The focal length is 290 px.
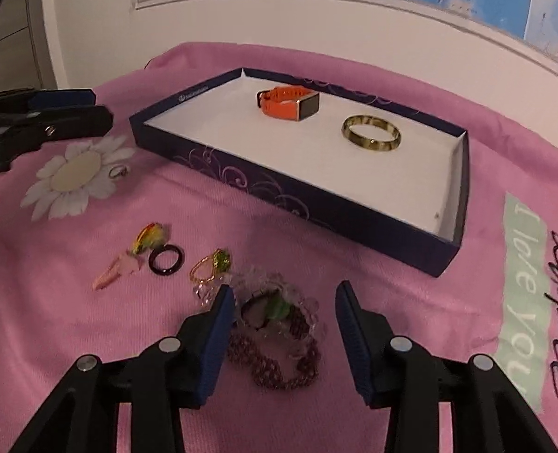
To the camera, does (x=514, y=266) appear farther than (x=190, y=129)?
No

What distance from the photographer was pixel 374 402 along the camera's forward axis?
0.063 m

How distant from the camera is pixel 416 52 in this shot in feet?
0.972

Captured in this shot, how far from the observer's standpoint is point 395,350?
0.072 meters

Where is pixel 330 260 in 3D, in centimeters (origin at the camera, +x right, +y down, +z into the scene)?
(3.1, 2.1, 16.9)

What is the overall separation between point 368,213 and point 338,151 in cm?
11.2

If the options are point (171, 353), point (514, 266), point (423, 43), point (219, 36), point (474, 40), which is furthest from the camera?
point (219, 36)

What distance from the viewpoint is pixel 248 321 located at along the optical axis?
13.9 cm

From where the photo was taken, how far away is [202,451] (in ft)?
0.304

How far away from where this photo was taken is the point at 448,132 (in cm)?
25.5

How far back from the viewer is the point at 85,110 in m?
0.120

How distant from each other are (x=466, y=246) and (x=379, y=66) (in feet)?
0.952

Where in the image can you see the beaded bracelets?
(282, 341)

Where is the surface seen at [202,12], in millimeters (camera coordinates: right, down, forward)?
(-148, -410, 420)

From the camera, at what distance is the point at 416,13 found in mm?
259

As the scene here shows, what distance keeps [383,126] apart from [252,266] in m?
0.220

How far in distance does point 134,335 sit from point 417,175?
0.811ft

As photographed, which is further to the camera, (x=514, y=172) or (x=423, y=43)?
(x=423, y=43)
